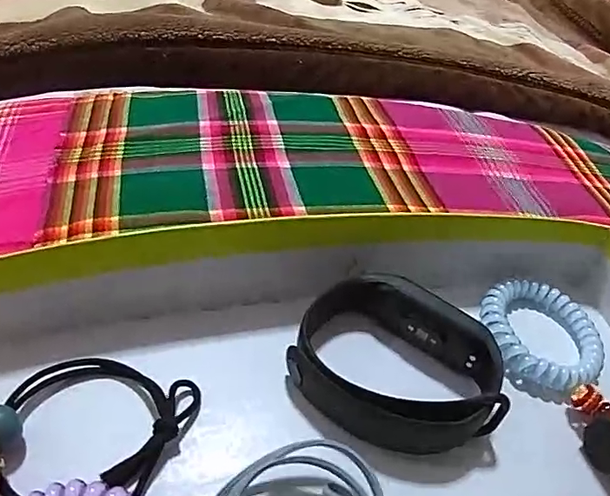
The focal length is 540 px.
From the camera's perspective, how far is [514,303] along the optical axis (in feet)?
0.637

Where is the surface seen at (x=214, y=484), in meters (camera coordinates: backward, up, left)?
(-0.126, -0.059, 0.024)

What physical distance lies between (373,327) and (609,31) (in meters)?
1.137

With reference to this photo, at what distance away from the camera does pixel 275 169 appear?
9.57 inches

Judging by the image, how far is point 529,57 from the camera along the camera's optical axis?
2.239ft

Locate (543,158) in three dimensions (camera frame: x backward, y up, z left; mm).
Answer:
(-308, 63, -144)

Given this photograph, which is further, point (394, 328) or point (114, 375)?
point (394, 328)

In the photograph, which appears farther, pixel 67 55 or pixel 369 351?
pixel 67 55

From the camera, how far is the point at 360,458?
131mm

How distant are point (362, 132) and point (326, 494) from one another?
202 millimetres

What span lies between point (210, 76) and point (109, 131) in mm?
172

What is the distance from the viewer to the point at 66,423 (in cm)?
13.3

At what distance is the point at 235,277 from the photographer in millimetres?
166

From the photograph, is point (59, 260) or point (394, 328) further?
point (394, 328)

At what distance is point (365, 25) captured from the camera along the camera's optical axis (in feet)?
2.092

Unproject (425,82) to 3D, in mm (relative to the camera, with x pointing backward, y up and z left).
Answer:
(-440, 147, -97)

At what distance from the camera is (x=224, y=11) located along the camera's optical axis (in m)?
0.583

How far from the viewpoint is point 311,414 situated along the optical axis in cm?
14.6

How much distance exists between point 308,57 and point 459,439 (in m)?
0.354

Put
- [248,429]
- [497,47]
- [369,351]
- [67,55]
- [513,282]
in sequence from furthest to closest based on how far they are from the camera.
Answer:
1. [497,47]
2. [67,55]
3. [513,282]
4. [369,351]
5. [248,429]

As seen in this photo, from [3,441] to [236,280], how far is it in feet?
0.277

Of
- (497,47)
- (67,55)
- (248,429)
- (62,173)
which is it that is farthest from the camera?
(497,47)

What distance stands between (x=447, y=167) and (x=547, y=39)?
844mm
